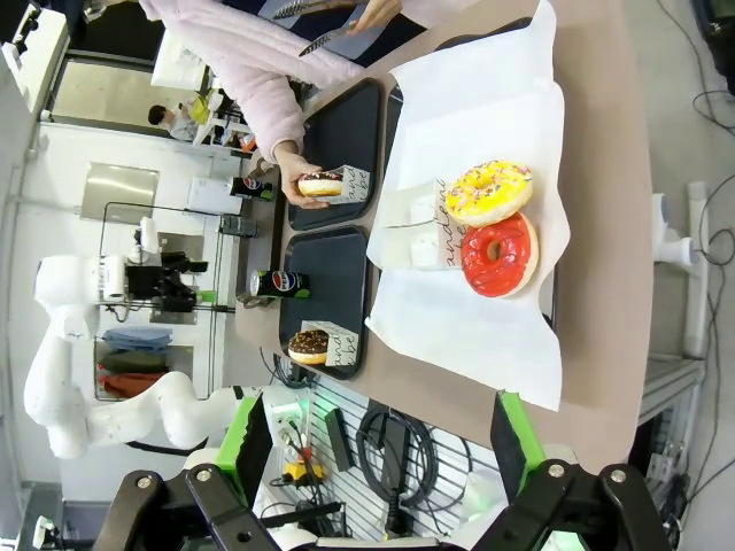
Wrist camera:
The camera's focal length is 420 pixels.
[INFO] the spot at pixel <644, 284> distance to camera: 31.5 centimetres
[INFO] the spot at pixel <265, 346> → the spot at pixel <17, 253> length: 337.6 centimetres
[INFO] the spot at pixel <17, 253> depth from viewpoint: 275.3 centimetres
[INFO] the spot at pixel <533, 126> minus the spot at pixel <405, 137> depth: -18.5 centimetres
